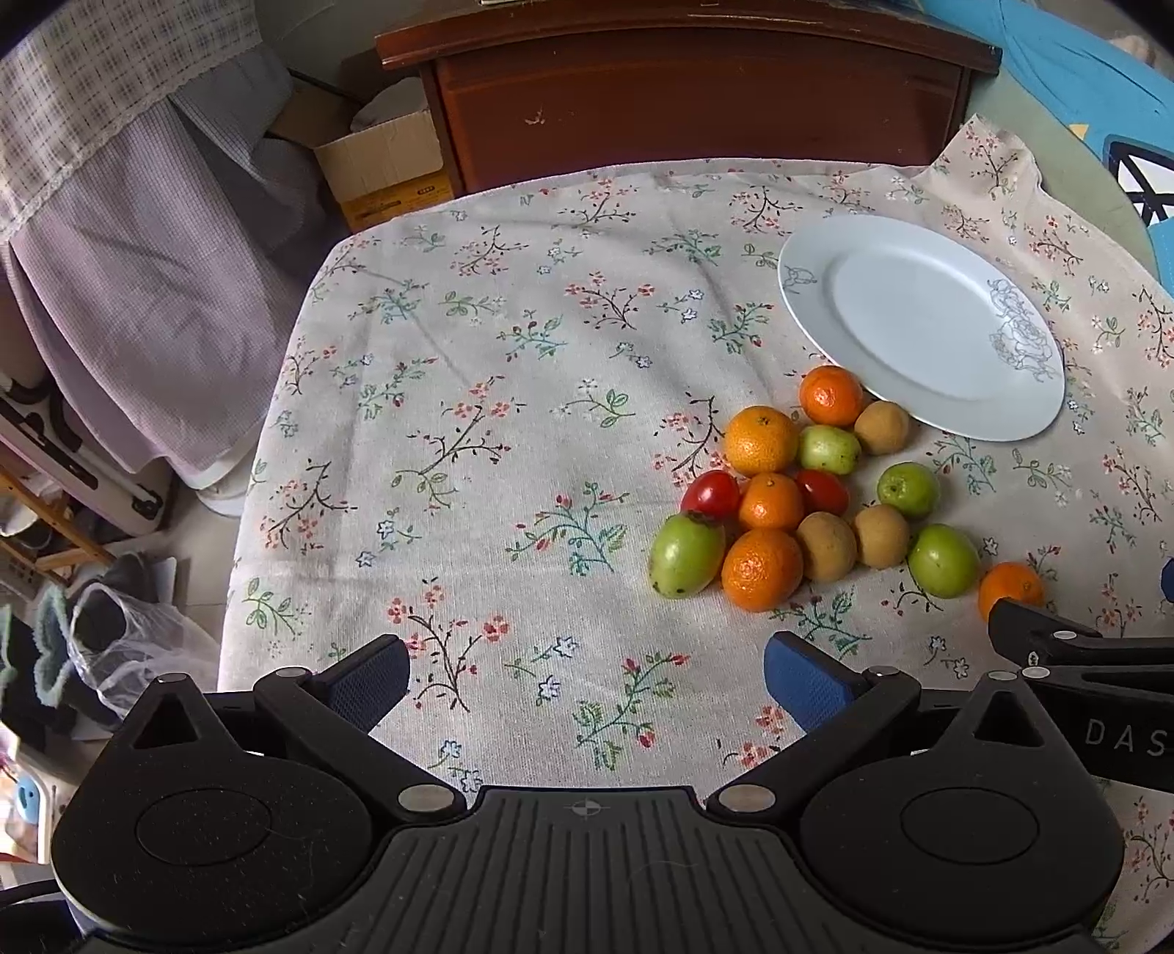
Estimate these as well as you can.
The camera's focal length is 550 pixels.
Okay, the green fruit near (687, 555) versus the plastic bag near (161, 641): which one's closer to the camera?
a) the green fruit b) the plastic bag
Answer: a
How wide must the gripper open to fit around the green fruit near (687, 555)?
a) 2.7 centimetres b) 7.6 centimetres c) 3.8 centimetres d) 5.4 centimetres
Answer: a
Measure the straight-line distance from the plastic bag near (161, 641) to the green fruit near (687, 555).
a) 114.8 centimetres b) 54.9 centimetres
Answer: b
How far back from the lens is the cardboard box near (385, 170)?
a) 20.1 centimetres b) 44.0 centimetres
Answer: b
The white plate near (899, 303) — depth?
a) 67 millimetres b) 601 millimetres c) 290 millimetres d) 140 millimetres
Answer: c
